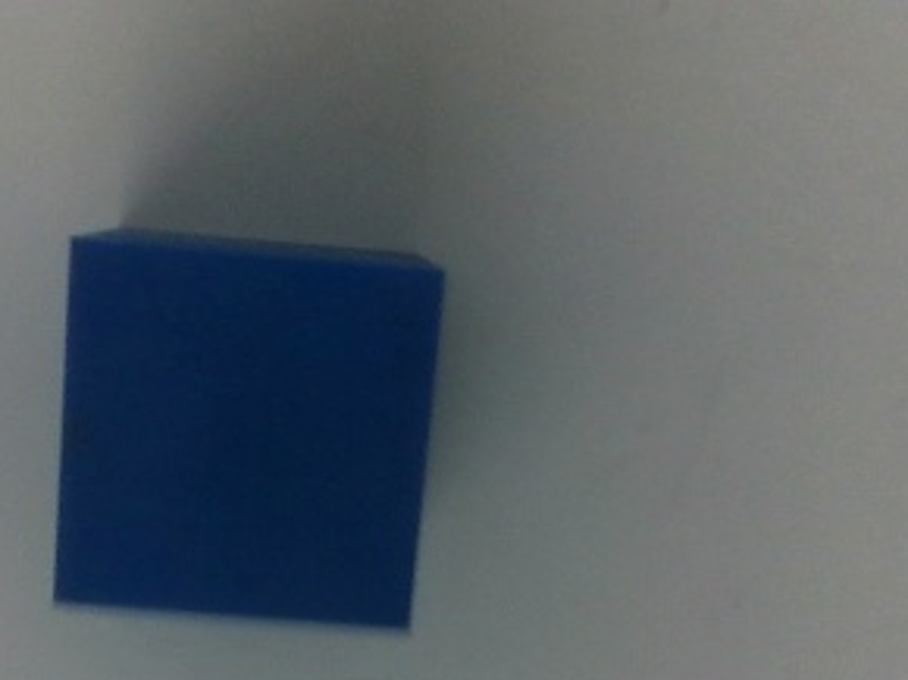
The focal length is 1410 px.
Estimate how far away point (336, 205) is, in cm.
23.4
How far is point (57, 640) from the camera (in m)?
0.250
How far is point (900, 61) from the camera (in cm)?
22.9
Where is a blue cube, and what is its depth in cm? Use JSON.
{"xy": [252, 346], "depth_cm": 18.4}
